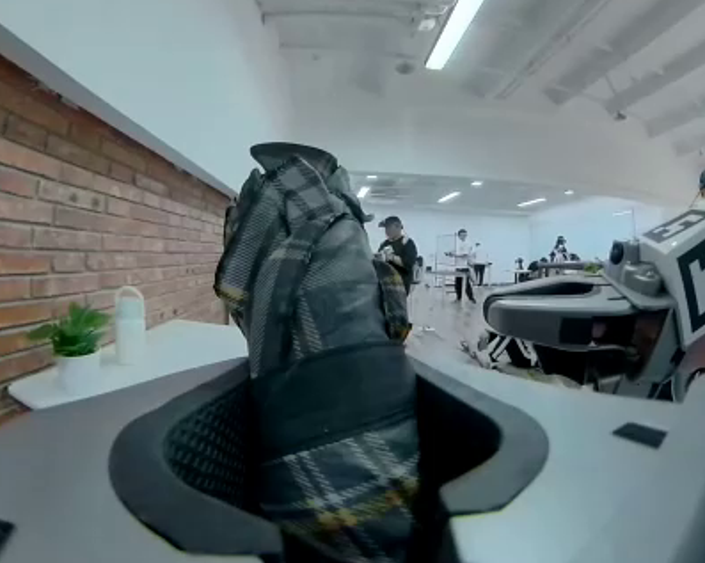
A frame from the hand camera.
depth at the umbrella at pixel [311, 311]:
0.091 m
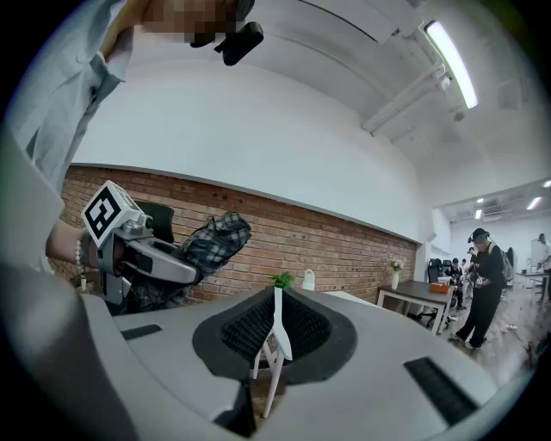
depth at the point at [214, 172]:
0.830 m
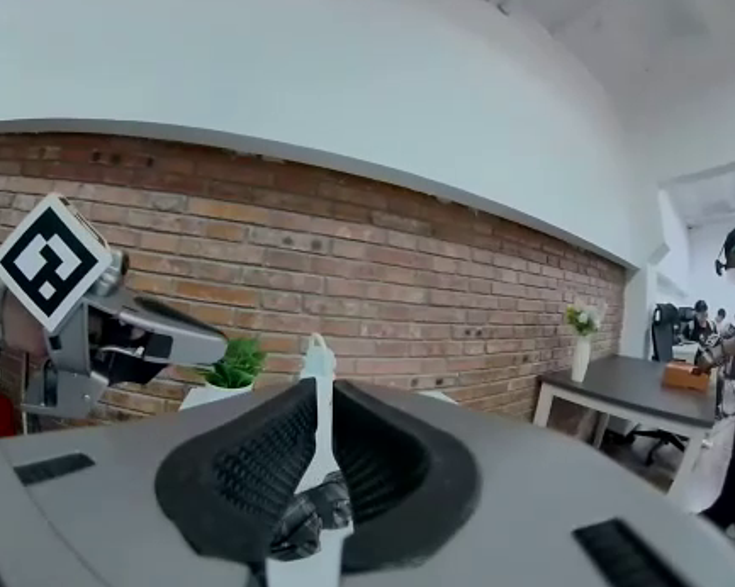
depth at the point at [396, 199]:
0.851 m
